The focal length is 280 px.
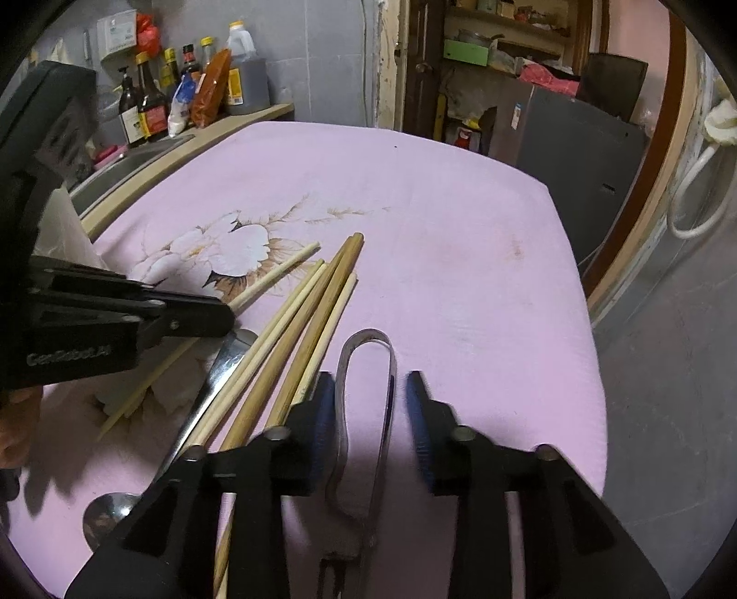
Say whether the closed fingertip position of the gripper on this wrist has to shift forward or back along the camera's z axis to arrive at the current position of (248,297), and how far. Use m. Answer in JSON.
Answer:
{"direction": "forward", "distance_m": 0.032}

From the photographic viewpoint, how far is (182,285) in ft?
0.53

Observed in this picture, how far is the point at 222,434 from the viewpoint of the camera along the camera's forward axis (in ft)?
0.36

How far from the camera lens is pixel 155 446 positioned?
10.0cm

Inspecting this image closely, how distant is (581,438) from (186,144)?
652mm

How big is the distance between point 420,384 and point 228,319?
10.4cm

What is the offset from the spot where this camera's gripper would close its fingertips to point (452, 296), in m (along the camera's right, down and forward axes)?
(0.049, -0.043, 0.029)

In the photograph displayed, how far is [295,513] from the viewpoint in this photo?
0.09 meters

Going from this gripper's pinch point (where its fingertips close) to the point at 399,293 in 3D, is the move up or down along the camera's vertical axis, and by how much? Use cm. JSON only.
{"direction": "up", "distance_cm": 4.5}

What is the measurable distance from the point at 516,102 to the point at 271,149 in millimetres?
934

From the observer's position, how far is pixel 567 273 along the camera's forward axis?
0.18 m

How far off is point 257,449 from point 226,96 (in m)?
0.72

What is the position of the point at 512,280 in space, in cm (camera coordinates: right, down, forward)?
(9.6, -1.8, 16.7)

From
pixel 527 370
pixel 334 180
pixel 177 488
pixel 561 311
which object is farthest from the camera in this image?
pixel 334 180

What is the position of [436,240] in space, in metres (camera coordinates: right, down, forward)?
(0.050, -0.047, 0.191)

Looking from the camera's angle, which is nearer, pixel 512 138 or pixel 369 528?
pixel 369 528

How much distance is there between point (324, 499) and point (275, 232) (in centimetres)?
17.4

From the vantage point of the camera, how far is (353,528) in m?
0.09

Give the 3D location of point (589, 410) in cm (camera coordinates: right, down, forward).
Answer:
(11.9, 5.5, 10.8)

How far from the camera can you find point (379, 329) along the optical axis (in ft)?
0.47

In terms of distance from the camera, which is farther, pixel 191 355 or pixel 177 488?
pixel 191 355

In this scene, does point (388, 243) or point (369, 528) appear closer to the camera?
point (369, 528)

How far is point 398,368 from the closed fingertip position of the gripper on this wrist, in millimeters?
17

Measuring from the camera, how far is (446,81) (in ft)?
4.14

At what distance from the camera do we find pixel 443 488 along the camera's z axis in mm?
63

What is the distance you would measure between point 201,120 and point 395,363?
675 mm

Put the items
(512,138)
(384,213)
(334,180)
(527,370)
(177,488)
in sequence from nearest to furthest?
(177,488) < (527,370) < (384,213) < (334,180) < (512,138)
